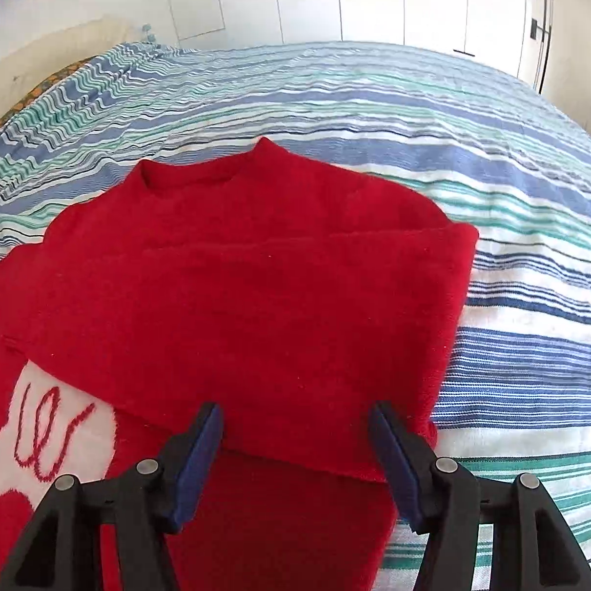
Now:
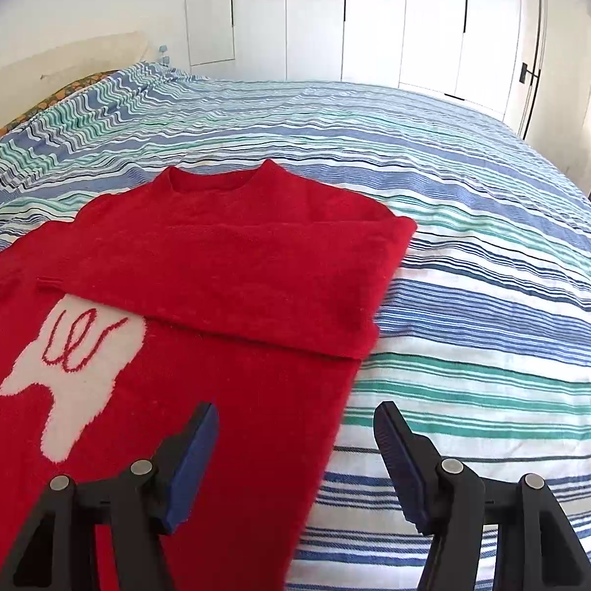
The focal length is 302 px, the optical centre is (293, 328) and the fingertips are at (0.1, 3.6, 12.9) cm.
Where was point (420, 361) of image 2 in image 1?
[487, 467]
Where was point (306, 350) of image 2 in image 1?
[330, 471]
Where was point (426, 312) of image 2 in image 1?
[495, 381]
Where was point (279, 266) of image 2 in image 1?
[290, 321]
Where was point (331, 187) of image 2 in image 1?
[351, 171]
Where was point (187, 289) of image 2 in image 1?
[163, 368]
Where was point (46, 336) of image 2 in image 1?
[15, 422]
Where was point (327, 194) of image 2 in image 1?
[347, 183]
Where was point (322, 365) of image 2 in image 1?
[358, 498]
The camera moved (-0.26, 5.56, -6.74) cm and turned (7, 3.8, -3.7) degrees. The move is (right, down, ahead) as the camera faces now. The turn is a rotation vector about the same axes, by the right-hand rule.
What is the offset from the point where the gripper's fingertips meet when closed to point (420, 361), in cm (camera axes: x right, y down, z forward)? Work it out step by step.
In image 1: (487, 467)
Lens distortion: too large to triangulate
Depth by eye: about 16.2 cm
Right of the camera: about 7.3 cm
Down from the camera: about 1.9 cm
From the fingertips = (right, down, depth) - fingertips = (7.3, 1.9, 16.2) - (0.1, 3.6, 12.9) = (7.2, -1.7, 3.3) cm
Would the fingertips close on that exact spot? no
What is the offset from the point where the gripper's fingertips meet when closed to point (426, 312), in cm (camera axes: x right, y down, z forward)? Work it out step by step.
In image 1: (495, 381)
Lens distortion: too large to triangulate
Depth by eye: about 18.4 cm
Right of the camera: about 8.7 cm
Down from the camera: about -1.0 cm
From the fingertips = (right, down, depth) - fingertips = (8.7, -1.0, 18.4) - (0.1, 3.6, 12.9) = (8.6, -4.6, 5.5) cm
Would the fingertips close on that exact spot? no
